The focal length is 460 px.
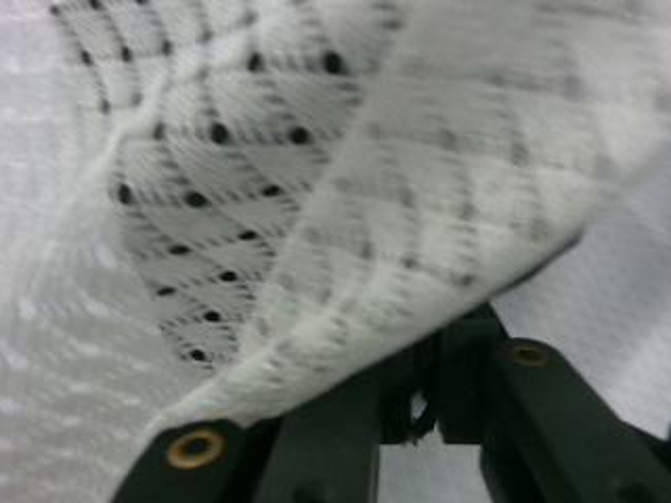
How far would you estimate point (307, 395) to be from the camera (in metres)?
0.07

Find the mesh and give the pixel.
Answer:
(347, 210)

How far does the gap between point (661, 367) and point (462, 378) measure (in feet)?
0.40

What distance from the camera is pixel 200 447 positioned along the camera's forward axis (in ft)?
0.18

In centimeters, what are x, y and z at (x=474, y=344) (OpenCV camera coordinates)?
(2.3, 1.5, 7.2)

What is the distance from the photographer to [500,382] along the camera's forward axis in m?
0.06

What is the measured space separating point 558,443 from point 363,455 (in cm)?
2.3

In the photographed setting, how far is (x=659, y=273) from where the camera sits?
162 millimetres

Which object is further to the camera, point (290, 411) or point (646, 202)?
point (646, 202)

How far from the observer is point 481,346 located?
7.2 centimetres

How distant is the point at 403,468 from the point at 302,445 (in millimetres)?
101

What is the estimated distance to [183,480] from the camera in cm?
5.1

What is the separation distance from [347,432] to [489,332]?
0.03 m

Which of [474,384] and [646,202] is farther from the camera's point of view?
[646,202]

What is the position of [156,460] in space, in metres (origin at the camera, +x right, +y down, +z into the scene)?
(-0.021, 0.025, 0.055)

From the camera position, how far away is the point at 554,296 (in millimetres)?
163

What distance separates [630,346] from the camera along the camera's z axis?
152 mm
